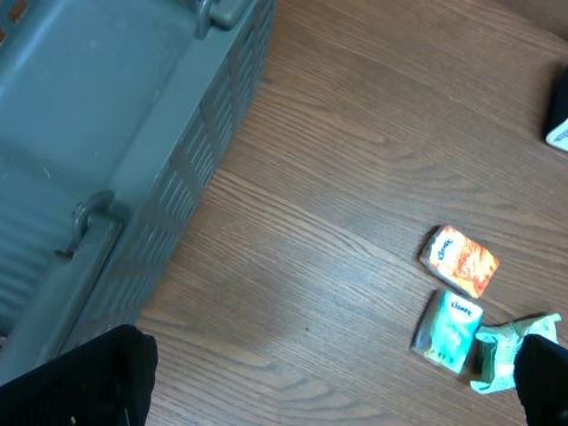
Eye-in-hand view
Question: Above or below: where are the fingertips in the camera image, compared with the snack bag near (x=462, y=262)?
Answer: Below

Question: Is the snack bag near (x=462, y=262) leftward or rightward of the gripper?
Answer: Right

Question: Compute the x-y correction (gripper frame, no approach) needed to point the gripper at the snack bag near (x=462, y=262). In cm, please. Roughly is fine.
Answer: Right 14 cm / down 16 cm

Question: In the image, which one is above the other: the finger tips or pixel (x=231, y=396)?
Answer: The finger tips

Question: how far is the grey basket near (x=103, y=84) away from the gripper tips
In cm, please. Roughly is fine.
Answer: 42 cm

